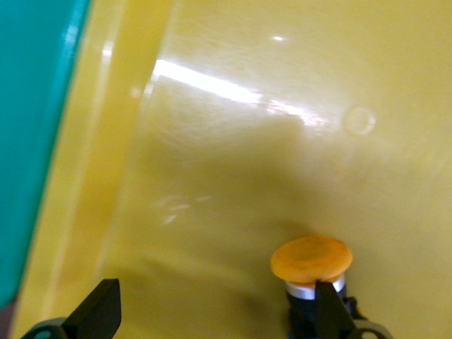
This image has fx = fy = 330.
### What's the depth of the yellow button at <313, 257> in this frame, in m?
about 0.158 meters

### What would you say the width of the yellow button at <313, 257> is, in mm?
about 38 millimeters

